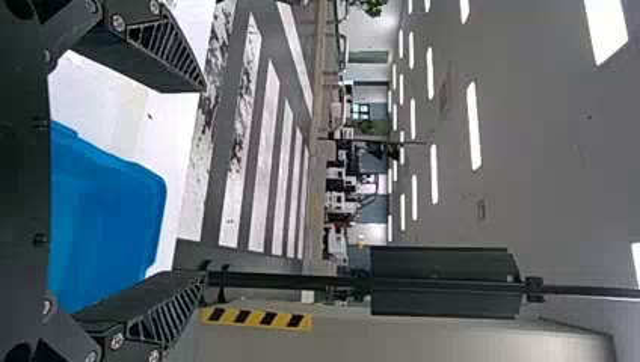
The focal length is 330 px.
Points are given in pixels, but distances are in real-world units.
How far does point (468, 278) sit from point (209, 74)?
213.5cm

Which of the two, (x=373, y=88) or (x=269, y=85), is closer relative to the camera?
(x=269, y=85)

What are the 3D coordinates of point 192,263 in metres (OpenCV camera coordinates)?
(-0.897, 0.567, 2.208)

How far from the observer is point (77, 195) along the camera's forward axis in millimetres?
406

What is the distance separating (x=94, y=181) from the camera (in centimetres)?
41.3

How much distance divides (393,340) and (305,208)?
4.863 m

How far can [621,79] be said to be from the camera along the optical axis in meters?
2.032

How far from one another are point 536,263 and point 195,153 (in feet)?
9.844

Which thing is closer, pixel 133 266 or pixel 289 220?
pixel 133 266

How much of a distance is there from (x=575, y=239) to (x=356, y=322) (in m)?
1.725

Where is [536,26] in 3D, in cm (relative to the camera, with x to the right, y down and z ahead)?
(196.0, -142.2, 301.0)

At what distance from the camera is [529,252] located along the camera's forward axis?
304.8 cm

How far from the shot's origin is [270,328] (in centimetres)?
225.4

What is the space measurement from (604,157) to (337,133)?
564.7cm

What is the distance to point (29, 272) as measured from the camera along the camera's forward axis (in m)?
0.087

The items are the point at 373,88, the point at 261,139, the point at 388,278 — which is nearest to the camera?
the point at 388,278

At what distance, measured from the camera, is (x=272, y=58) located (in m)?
4.006

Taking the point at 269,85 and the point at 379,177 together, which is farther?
the point at 379,177

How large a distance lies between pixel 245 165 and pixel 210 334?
152.3 cm

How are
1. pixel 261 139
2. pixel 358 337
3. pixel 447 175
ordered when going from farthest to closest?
pixel 447 175 > pixel 261 139 > pixel 358 337

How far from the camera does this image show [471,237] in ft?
14.925

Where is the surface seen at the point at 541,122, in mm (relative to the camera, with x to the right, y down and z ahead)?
(1922, -505, 2894)

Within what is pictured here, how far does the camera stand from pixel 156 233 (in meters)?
0.446
